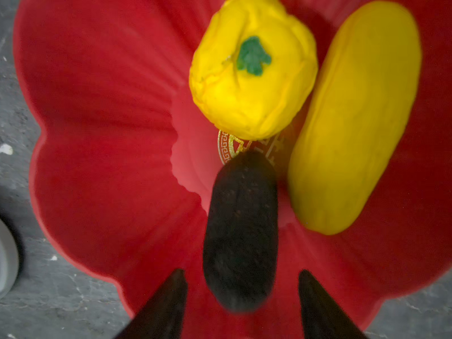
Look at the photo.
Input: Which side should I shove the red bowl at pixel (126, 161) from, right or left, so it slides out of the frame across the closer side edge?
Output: Right.
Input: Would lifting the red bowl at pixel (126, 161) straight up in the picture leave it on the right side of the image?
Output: No.
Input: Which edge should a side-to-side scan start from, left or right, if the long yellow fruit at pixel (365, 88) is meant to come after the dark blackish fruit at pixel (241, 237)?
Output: Left.
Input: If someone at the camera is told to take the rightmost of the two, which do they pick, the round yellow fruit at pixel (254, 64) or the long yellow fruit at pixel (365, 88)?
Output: The long yellow fruit.
